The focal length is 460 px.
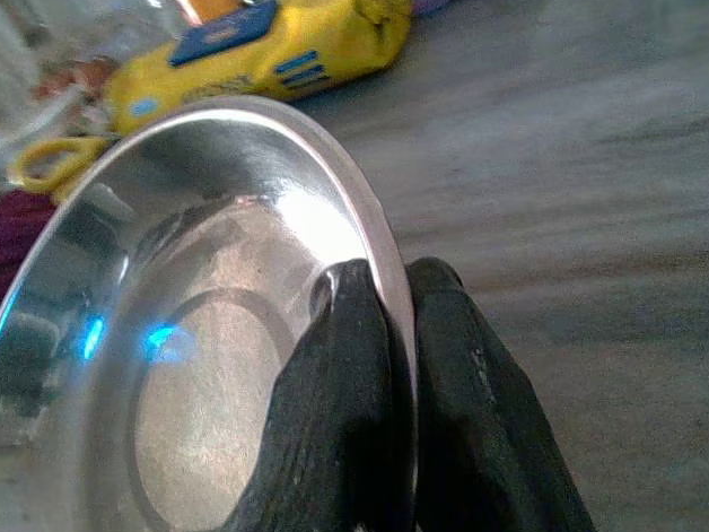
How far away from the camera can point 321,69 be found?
29.5cm

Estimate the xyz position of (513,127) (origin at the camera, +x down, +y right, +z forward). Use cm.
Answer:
(-6.8, 7.7, 22.1)

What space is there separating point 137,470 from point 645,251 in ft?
0.579

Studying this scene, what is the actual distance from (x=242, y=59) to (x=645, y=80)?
0.245m

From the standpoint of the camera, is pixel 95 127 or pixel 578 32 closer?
pixel 578 32

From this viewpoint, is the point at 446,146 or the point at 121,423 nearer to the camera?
the point at 121,423

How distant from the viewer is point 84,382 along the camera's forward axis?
16.4 cm

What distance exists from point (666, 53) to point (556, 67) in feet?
0.166

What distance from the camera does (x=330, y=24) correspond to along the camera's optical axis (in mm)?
282

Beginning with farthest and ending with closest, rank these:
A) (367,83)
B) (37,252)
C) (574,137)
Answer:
(367,83) > (574,137) > (37,252)

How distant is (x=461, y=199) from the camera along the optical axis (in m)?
0.196

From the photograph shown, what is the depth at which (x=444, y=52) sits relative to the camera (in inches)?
12.59

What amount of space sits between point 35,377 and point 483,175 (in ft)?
0.625

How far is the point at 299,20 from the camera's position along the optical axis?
0.992ft

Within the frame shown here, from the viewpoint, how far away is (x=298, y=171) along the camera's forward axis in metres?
0.120

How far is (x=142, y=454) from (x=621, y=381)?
14.5 cm

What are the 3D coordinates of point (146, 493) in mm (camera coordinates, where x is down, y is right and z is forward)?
(70, -64, 141)

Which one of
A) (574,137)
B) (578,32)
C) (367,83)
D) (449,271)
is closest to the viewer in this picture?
(449,271)

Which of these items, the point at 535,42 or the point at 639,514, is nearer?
the point at 639,514

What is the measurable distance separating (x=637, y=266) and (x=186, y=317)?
0.147 m

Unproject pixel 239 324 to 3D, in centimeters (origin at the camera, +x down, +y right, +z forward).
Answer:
(1.8, -3.5, 14.1)

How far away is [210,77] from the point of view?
1.059 feet

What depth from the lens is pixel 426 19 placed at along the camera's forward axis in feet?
1.244
